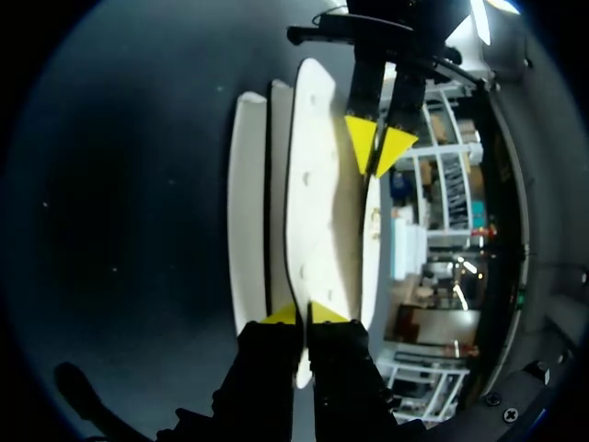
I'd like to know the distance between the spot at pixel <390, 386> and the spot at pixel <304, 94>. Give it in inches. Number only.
149.7
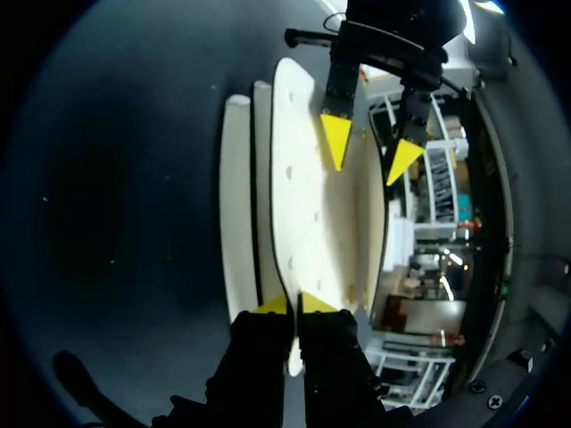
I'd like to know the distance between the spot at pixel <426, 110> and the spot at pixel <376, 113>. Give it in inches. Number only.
152.1
